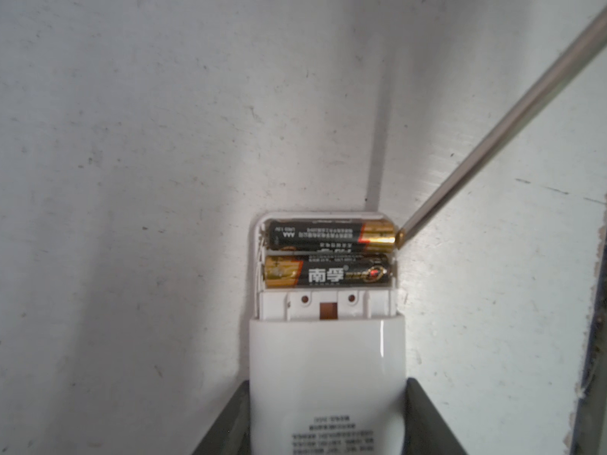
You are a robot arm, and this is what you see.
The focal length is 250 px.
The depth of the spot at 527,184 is 10.3 cm.
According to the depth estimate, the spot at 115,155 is 10.3 cm from the camera.
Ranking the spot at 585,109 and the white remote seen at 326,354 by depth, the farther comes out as the spot at 585,109.
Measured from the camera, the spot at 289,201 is 10.1 cm away.
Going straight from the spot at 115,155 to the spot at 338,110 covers 8.7 cm.
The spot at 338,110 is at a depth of 10.5 cm.
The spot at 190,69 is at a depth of 10.6 cm.
